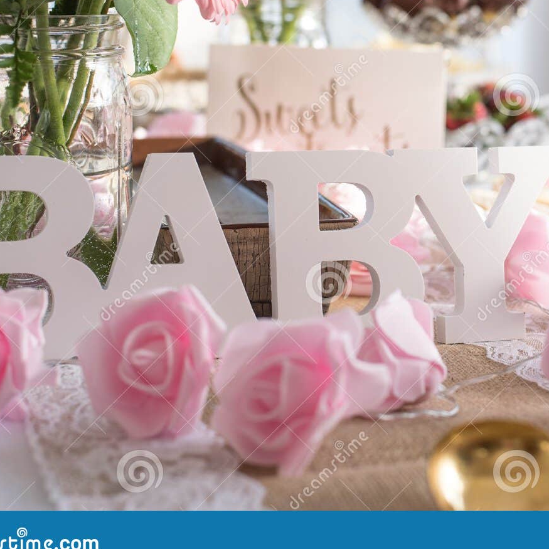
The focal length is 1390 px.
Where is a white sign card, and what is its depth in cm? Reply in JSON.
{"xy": [327, 98], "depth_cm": 105.6}
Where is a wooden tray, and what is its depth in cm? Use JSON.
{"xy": [243, 216], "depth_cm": 80.9}
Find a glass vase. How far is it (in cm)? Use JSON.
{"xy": [46, 118], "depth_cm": 70.9}
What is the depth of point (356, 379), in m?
0.604
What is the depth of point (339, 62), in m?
1.054
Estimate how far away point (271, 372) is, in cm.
58.9
